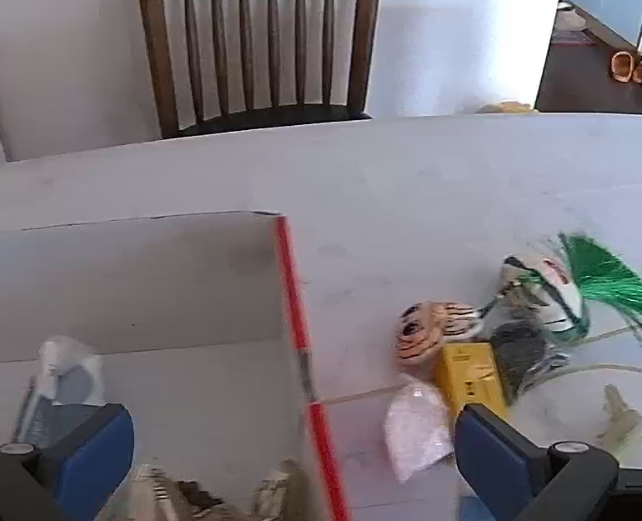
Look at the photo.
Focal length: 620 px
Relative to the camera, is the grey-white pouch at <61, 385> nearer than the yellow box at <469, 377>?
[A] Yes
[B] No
A
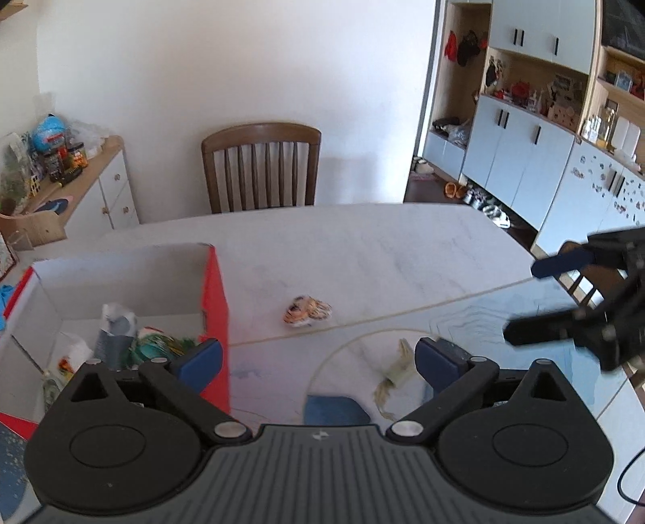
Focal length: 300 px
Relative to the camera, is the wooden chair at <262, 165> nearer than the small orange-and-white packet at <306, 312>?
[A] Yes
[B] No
B
